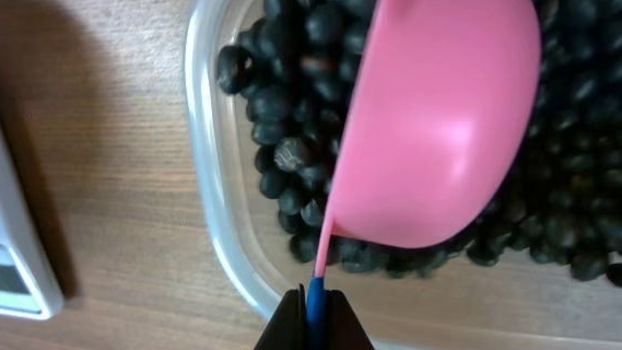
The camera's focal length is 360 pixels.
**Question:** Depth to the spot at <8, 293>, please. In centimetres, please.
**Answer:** 23.2 cm

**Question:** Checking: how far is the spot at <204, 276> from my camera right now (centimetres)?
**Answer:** 20.6 cm

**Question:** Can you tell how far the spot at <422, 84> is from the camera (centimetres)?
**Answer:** 8.5 cm

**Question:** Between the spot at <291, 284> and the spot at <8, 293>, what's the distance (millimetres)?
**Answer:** 194 mm

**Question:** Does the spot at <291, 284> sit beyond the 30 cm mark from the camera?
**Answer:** no

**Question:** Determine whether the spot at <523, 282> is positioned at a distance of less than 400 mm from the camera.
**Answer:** yes

